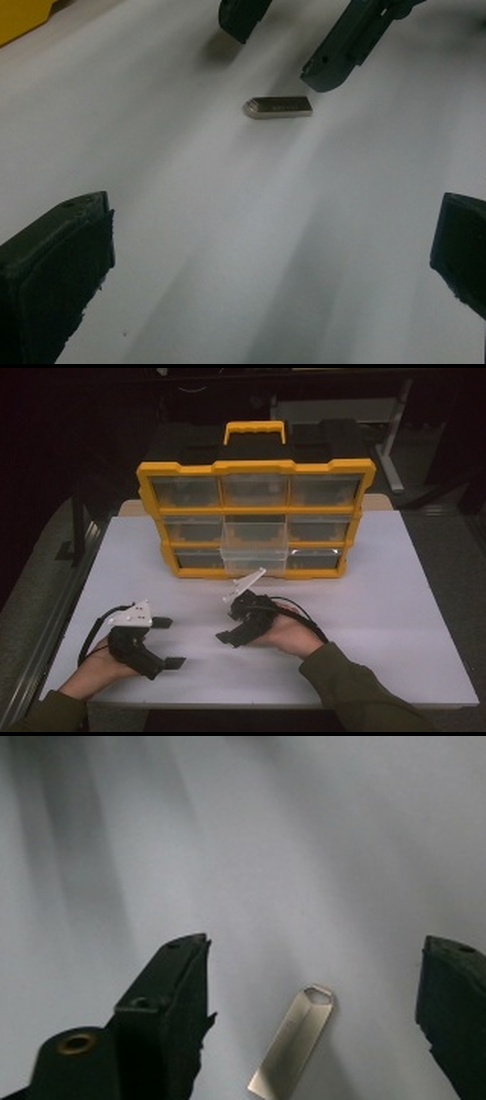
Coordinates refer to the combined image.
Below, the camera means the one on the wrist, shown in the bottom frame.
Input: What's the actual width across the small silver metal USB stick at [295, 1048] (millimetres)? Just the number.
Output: 12
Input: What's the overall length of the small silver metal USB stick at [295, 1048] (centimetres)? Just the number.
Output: 3.9
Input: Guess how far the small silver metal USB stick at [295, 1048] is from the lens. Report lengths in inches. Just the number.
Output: 5.1
